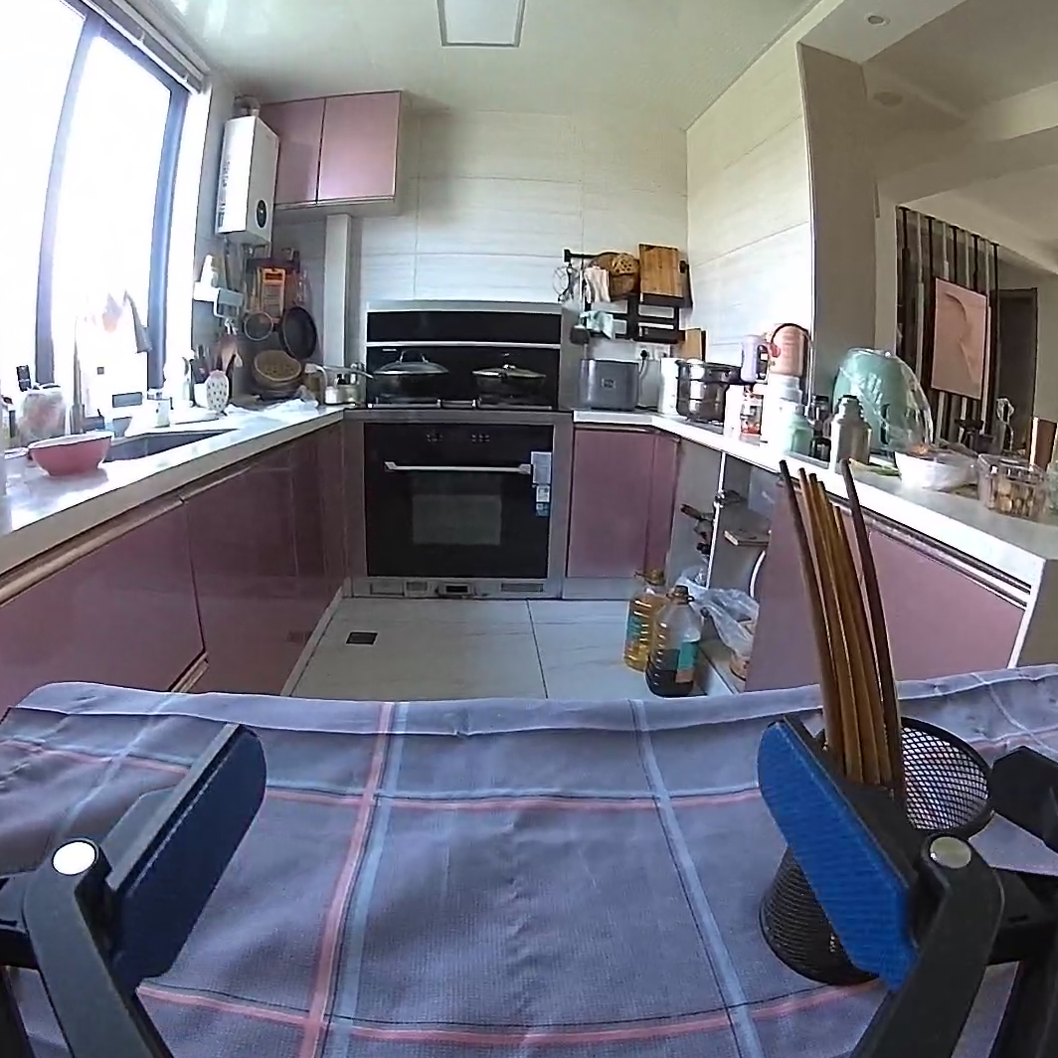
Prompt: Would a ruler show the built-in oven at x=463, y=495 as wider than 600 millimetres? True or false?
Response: True.

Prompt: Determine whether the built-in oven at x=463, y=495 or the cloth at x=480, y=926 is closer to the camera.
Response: I'd say the cloth.

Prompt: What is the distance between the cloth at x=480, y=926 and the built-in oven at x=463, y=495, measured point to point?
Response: About 2259 millimetres apart.

